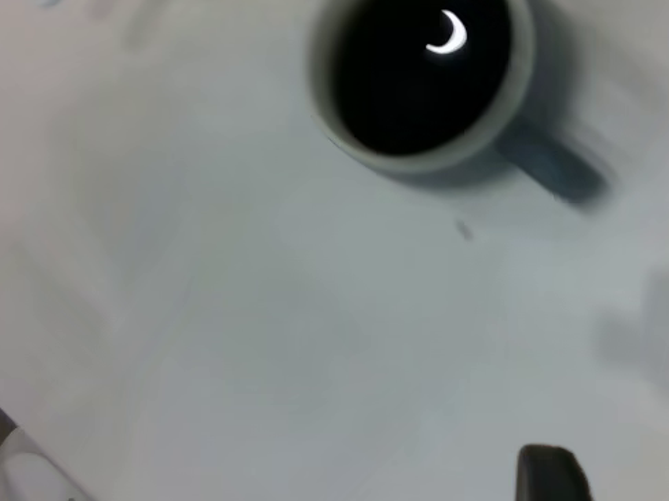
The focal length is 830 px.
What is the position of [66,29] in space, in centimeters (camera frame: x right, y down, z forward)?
(-14.5, -12.0, 46.8)

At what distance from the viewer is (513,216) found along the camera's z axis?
1.237ft

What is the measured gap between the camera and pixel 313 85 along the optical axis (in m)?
0.335

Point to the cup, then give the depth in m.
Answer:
(555, 168), 0.355 m

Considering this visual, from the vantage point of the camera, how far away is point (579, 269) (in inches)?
14.46

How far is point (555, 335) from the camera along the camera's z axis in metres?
0.372

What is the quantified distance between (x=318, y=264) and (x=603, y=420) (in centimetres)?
15.3

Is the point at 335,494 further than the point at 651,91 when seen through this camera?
Yes

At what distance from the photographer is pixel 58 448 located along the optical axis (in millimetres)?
479

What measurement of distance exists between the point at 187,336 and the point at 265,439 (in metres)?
0.069

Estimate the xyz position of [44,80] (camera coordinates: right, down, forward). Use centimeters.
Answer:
(-15.9, -9.4, 47.4)

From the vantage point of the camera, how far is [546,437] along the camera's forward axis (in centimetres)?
37.7

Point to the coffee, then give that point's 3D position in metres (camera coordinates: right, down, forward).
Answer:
[411,63], at (0.031, -0.075, 0.339)

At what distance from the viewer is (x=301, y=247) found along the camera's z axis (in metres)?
0.418

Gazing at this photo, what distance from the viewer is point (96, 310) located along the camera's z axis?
467mm

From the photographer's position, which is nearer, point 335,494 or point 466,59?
point 466,59

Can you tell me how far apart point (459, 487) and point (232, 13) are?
261 millimetres

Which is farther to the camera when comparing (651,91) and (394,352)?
(394,352)

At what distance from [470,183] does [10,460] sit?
0.321 m
